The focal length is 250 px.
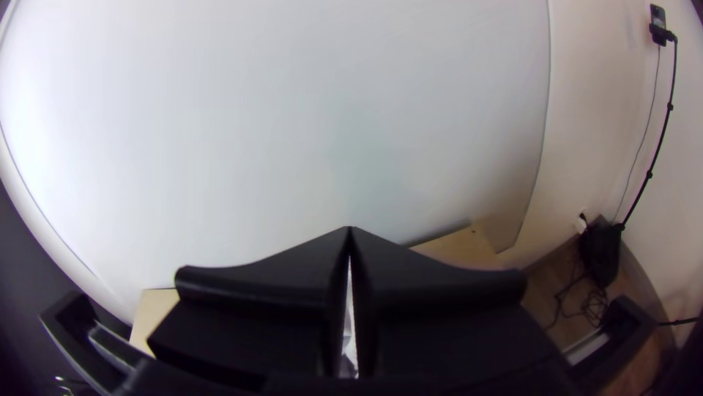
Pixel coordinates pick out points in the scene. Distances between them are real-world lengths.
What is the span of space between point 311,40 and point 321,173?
0.835 feet

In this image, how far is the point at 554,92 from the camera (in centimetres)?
47.7

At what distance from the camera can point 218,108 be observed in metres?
0.39

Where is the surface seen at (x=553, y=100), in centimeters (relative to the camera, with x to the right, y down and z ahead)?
(54.2, -18.0, 49.2)

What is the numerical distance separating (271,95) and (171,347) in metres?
0.41

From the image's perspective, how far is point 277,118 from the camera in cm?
42.2

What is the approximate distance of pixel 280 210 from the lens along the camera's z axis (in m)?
0.54

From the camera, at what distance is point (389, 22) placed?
0.36 meters

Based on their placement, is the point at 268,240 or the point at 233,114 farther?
the point at 268,240

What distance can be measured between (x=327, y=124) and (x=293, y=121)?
0.06 metres

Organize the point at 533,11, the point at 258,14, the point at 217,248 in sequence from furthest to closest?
1. the point at 217,248
2. the point at 533,11
3. the point at 258,14

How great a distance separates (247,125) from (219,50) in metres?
0.14

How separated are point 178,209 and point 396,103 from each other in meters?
0.54

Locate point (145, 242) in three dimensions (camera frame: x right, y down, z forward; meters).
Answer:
(-0.595, 0.218, 0.527)

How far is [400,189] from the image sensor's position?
56.0 cm

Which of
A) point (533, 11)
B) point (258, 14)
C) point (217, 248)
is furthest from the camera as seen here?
point (217, 248)

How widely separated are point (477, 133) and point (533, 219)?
576mm

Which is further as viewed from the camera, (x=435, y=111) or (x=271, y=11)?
(x=435, y=111)

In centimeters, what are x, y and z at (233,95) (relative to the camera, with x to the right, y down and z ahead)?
(-19.9, -12.2, 38.4)

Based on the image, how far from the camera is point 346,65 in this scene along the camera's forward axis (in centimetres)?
39.2

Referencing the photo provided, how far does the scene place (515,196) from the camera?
666 millimetres

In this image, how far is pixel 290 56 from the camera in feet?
1.20

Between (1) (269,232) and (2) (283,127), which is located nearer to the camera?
(2) (283,127)
